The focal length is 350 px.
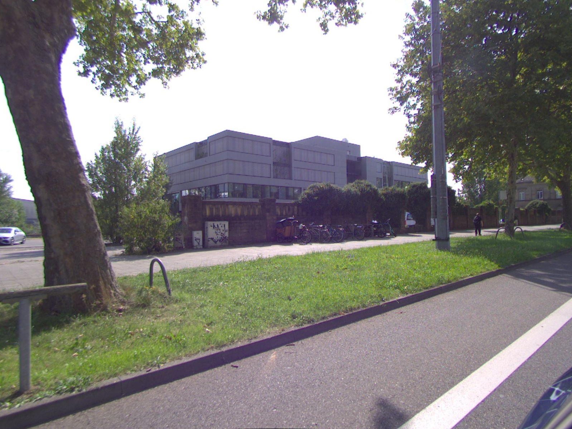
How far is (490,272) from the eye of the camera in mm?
8690

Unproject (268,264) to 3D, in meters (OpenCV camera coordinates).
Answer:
(-0.47, 1.29, 9.49)

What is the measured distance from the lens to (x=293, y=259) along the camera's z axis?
10488 millimetres

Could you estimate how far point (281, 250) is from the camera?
559 inches

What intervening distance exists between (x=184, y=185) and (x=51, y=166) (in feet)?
221

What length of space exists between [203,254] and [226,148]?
47482mm

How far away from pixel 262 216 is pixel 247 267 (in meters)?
10.5

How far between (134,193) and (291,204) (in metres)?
13.2

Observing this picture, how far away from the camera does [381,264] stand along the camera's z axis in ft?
30.7

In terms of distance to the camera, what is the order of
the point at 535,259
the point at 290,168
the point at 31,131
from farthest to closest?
the point at 290,168 > the point at 535,259 > the point at 31,131

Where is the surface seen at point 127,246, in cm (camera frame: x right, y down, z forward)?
(-653, 125, 1448)

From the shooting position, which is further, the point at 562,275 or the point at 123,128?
the point at 123,128

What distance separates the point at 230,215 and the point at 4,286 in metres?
11.2

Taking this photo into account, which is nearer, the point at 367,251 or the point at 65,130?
the point at 65,130

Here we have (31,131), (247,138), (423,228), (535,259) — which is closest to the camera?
(31,131)

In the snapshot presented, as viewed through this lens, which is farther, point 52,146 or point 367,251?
point 367,251

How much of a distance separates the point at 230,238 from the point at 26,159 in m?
13.2

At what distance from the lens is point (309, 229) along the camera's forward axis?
61.0 ft

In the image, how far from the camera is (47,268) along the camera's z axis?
5173mm

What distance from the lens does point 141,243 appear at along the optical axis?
610 inches

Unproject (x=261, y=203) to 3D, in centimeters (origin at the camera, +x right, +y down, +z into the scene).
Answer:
(-138, -57, 1952)

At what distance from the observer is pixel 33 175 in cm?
485

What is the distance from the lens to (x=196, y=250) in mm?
15069
